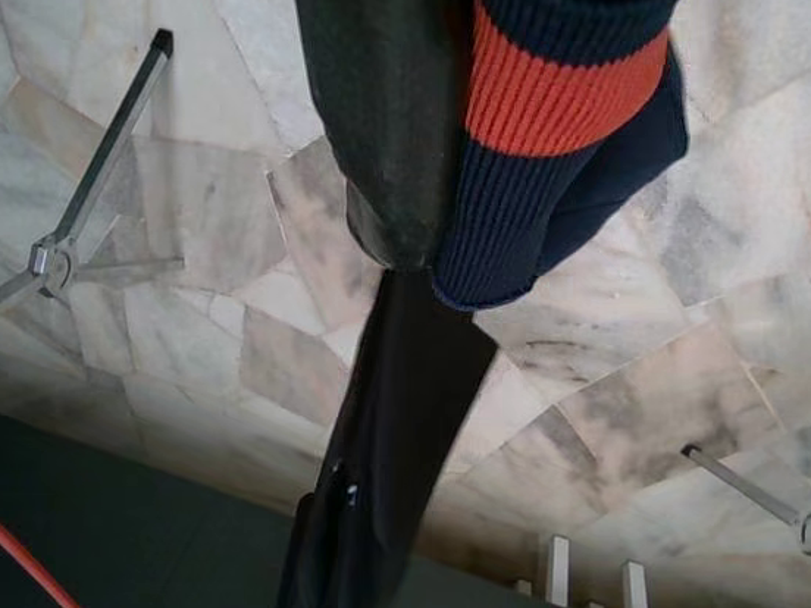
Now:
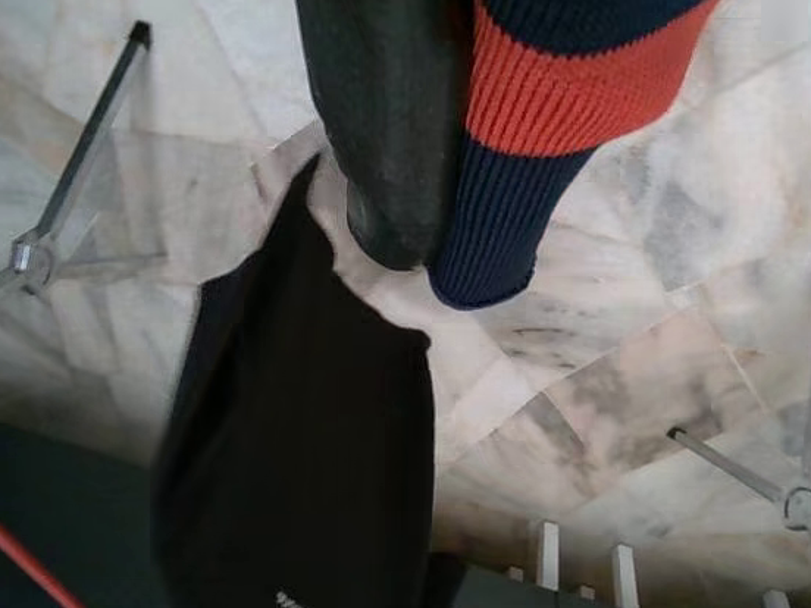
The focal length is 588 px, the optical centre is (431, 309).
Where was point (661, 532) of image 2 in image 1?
[674, 551]
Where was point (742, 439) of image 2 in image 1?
[759, 459]
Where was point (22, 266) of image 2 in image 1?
[40, 269]
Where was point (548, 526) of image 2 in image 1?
[558, 541]
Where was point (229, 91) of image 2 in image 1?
[249, 99]
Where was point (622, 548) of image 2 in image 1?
[633, 566]
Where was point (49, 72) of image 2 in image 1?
[73, 78]
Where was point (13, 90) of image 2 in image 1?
[39, 95]
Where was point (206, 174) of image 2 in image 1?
[224, 180]
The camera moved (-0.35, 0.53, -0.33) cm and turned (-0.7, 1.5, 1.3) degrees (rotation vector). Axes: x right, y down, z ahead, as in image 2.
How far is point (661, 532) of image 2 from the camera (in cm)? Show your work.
Match in image 1: (674, 551)
Lens distortion: small
Corrected for the turn = (674, 551) rotated by (0.7, -1.5, -1.3) degrees = (660, 535)
Shift in y = 535 - 532 = 3 px, too small to triangulate
Estimated depth ~ 131.7 cm
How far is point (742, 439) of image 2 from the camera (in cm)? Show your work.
Match in image 1: (759, 459)
Lens distortion: small
Corrected for the turn = (759, 459) rotated by (0.7, -1.5, -1.3) degrees = (741, 442)
Shift in y = 442 - 439 = 3 px, too small to triangulate
Estimated depth ~ 109.5 cm
